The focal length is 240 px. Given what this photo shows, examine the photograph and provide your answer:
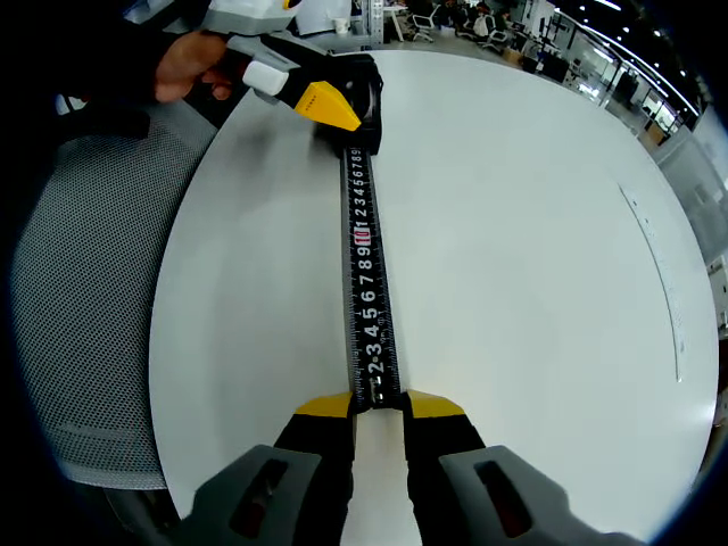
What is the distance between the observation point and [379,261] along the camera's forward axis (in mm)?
140

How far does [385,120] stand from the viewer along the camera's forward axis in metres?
0.222

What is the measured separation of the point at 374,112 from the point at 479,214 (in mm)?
117

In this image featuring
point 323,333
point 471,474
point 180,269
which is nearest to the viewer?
point 471,474

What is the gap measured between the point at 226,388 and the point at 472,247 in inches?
7.75

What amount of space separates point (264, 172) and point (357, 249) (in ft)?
0.455

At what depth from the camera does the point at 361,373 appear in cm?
11.7

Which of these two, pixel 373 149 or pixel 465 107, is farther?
pixel 465 107

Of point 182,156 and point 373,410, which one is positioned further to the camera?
point 182,156

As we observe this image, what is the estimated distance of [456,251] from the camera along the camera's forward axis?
16.0 centimetres

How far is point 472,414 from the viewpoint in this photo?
12.1cm

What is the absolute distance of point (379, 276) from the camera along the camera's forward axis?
140mm

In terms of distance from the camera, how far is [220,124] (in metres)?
0.252

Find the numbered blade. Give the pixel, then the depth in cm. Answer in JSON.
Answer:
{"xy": [364, 262], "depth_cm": 14.0}

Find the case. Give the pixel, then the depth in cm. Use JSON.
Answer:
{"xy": [364, 105], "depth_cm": 15.3}

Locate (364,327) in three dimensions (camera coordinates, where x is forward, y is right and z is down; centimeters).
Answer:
(12.9, -0.4, 2.6)

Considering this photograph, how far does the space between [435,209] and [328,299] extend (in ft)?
0.337

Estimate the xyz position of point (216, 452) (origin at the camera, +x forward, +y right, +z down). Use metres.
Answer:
(0.109, -0.109, 0.121)

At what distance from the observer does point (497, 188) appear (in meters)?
0.183

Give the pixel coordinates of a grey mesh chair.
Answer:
(92, 286)
